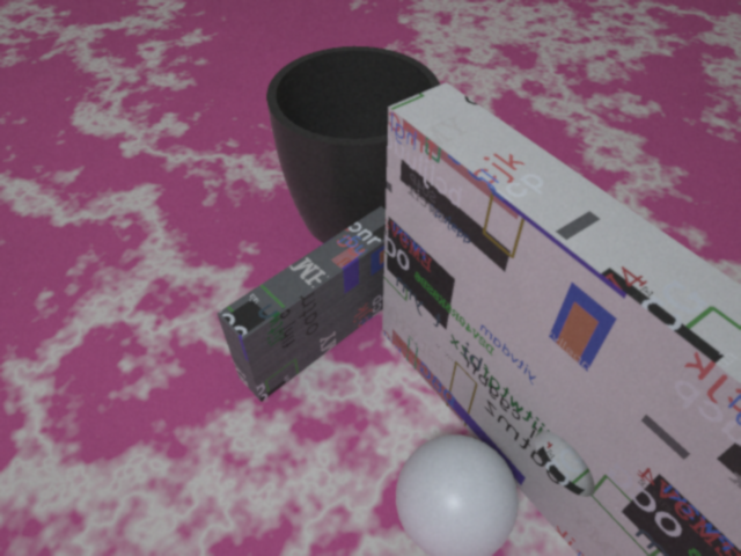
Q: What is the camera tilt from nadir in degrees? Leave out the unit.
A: 40
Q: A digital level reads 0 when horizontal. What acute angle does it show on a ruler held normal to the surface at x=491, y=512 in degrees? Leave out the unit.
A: 51
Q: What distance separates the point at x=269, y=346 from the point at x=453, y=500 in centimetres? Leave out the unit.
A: 9.2
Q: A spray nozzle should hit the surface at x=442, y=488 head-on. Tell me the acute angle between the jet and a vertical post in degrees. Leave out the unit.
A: 23
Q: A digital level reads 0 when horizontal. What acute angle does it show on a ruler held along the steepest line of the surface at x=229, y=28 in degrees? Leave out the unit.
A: 0
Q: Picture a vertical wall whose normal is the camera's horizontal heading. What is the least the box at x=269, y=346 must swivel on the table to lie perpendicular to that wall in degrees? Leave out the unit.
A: 47
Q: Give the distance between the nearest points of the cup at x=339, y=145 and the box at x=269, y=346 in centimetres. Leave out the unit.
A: 1.0
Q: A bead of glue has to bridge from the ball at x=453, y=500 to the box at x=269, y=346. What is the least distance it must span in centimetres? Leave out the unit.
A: 6.7
